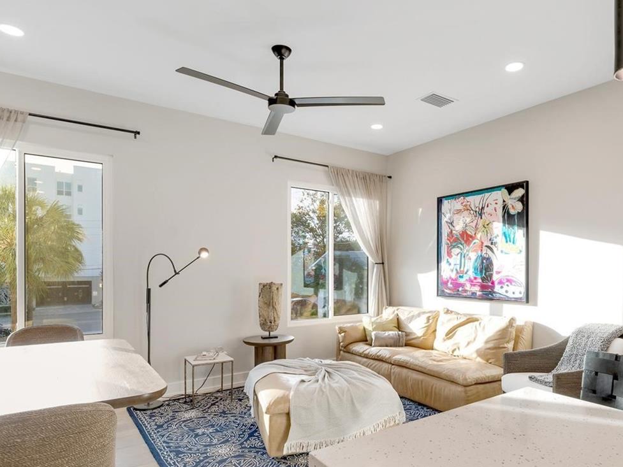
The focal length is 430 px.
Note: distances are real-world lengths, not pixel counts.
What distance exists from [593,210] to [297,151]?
3197 millimetres

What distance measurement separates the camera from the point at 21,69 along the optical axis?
385 cm

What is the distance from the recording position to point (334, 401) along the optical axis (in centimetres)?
285

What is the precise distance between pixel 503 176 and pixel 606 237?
1.22 metres

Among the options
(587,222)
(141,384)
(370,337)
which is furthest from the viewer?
(370,337)

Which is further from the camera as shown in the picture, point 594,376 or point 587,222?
point 587,222

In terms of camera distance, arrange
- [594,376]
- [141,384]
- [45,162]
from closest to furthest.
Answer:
[594,376] < [141,384] < [45,162]

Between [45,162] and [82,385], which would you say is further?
[45,162]

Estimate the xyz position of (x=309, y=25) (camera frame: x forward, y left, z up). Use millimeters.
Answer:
(2864, -16, 1307)

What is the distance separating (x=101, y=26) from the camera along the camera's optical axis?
3106 millimetres

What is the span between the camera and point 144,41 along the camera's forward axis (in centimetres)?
325

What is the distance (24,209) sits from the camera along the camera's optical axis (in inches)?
155

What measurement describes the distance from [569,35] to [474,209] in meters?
2.03

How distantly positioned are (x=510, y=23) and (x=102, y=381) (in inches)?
118

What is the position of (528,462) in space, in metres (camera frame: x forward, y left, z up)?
(0.85, -0.48, -0.51)

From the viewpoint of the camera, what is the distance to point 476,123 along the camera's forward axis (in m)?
4.51

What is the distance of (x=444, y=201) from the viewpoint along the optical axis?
4861 millimetres

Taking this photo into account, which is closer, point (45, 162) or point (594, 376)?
point (594, 376)

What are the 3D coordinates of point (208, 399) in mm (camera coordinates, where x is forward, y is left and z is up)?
(4146, 952, -1596)

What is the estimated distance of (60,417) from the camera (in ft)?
4.94

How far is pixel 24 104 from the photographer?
13.0ft

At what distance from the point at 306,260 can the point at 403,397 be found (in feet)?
6.63

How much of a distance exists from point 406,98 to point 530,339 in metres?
2.52
